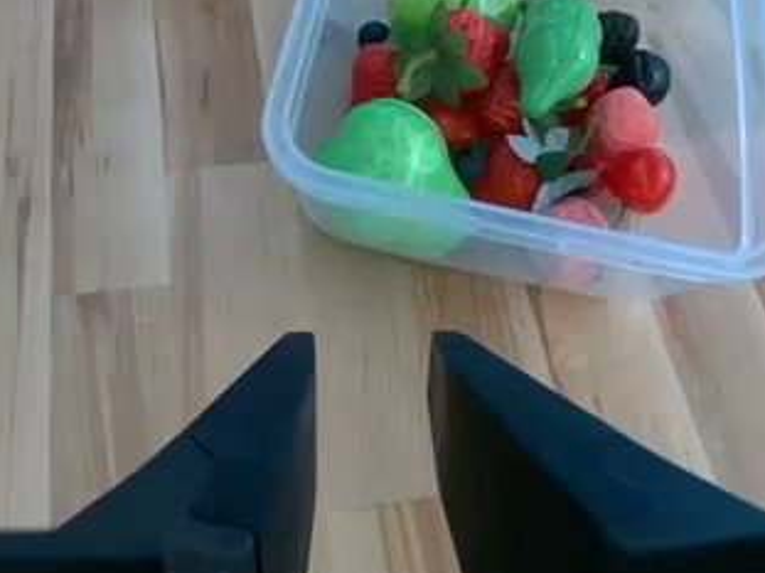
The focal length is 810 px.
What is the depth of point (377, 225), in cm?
28.2
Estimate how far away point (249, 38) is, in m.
0.344
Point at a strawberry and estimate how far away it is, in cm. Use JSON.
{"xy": [377, 57], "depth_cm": 31.8}
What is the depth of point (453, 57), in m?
0.293
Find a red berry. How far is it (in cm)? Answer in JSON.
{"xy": [640, 175], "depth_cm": 30.4}
